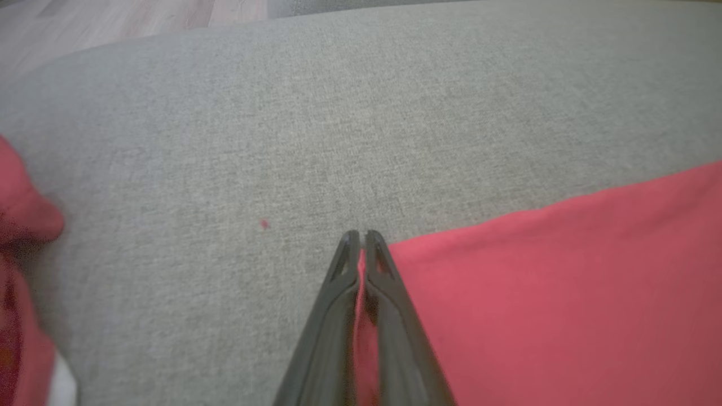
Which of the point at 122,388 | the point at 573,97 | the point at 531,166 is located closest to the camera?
the point at 122,388

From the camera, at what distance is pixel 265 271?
9.5 cm

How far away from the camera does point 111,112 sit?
145 mm

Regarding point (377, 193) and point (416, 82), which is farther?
point (416, 82)

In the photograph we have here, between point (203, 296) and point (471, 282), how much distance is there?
88 millimetres

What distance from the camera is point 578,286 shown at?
0.085 meters

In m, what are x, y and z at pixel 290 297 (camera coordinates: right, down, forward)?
(-0.022, 0.034, 0.090)

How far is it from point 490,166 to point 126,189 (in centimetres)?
15.5

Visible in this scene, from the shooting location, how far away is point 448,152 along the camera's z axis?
0.394 ft

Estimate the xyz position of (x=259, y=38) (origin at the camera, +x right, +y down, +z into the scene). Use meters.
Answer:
(-0.065, -0.104, 0.181)

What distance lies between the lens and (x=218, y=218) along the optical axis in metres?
0.106

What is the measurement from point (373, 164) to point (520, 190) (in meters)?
0.060

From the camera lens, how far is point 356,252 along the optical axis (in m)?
0.086

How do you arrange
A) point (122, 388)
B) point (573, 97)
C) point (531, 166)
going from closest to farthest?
point (122, 388) < point (531, 166) < point (573, 97)

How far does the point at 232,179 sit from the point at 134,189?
1.67 inches

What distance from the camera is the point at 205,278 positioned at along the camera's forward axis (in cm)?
9.4

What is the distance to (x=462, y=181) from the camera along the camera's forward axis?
11.2cm

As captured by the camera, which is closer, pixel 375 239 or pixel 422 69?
pixel 375 239

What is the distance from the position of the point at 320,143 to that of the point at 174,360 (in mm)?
94

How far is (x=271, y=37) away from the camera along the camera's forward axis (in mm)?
180

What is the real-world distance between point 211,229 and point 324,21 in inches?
6.40

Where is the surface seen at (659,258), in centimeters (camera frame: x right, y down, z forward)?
(10.3, 2.2, 8.9)

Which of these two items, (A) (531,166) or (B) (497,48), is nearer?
(A) (531,166)
